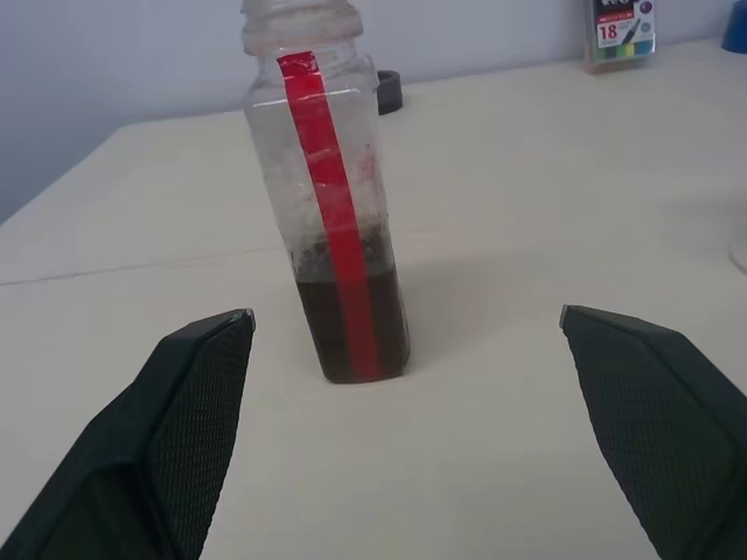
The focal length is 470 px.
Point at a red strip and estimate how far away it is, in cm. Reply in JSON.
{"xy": [305, 86], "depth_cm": 15.4}
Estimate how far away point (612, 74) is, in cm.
58.3
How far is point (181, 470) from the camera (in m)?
0.07
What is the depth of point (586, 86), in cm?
55.2
